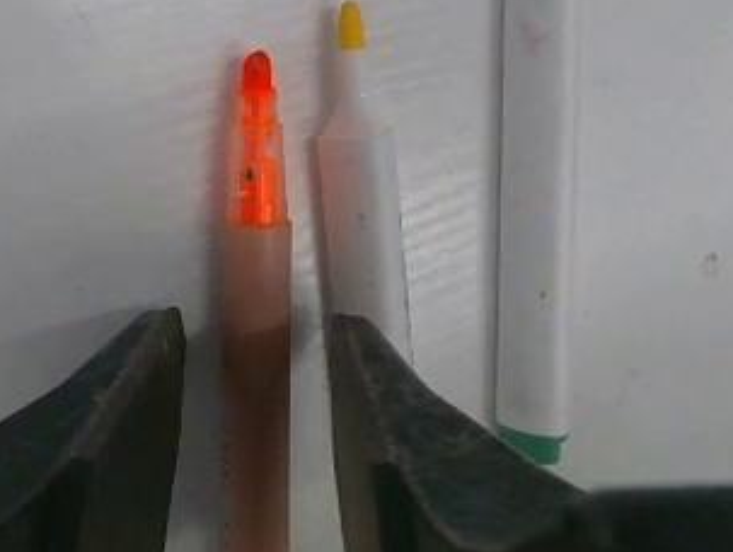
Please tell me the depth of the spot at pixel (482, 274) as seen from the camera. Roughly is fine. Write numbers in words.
seventeen centimetres
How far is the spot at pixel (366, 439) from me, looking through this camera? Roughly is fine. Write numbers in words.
nine centimetres
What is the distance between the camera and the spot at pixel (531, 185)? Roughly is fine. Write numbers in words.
sixteen centimetres
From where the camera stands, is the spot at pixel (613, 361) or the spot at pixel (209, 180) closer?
the spot at pixel (209, 180)
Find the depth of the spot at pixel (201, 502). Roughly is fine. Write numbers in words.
sixteen centimetres
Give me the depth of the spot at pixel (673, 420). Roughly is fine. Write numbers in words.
nineteen centimetres
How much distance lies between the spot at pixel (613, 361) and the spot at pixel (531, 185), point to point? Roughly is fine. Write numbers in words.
four centimetres
